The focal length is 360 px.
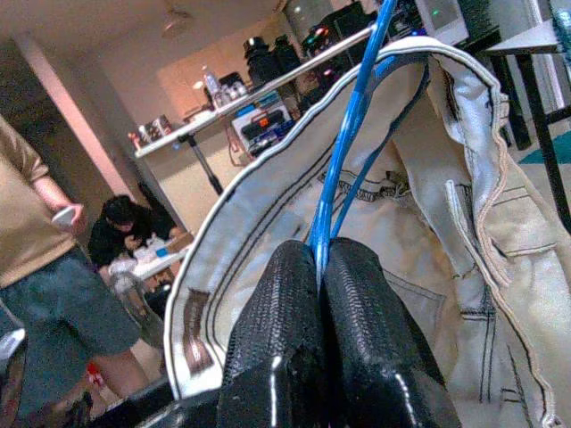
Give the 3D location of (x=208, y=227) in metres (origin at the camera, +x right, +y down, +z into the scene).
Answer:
(-0.029, 0.007, 0.133)

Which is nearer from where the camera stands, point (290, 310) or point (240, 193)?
point (290, 310)

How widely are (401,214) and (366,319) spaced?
11.5 cm

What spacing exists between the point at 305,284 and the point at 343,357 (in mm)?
15

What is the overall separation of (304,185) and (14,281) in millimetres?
1094

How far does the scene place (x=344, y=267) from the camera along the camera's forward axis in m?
0.076

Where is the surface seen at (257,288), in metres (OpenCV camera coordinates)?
(-0.006, 0.016, 0.073)

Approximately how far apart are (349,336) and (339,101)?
0.288 ft

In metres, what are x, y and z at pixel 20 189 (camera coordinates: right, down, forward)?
(-0.705, -0.052, 0.948)

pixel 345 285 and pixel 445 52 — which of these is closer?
pixel 345 285

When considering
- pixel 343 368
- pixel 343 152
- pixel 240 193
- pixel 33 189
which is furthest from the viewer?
pixel 33 189

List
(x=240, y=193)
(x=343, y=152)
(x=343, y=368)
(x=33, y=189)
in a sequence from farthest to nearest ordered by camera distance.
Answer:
(x=33, y=189), (x=240, y=193), (x=343, y=152), (x=343, y=368)

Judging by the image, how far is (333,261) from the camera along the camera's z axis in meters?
0.080

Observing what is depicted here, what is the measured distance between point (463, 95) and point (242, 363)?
0.120m

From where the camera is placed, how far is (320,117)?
0.124m

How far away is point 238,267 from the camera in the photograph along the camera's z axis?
138mm

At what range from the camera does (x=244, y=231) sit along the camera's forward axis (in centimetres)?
13.8

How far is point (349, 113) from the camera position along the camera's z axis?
0.312 feet

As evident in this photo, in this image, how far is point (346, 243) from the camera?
87 millimetres

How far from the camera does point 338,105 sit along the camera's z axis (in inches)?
4.95

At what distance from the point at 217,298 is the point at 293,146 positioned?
0.217 feet

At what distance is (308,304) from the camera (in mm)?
67
